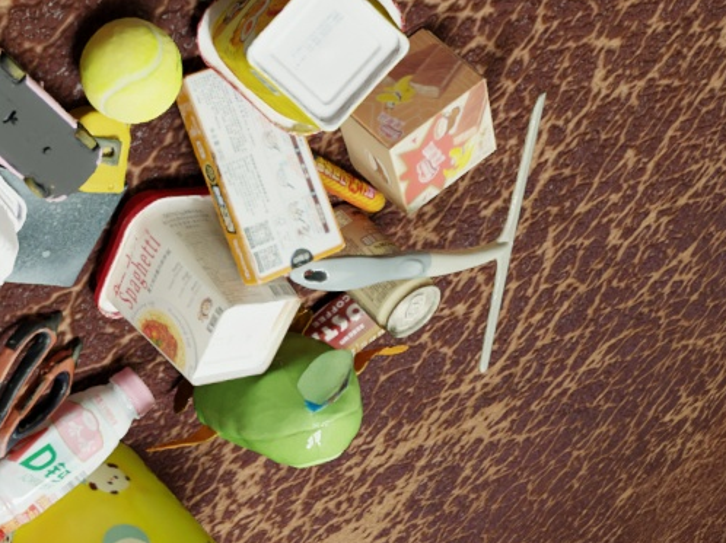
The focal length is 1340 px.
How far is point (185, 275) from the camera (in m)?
0.94
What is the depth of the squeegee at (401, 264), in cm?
102.7
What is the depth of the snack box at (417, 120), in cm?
105.4
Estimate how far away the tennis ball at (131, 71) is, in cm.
84.9
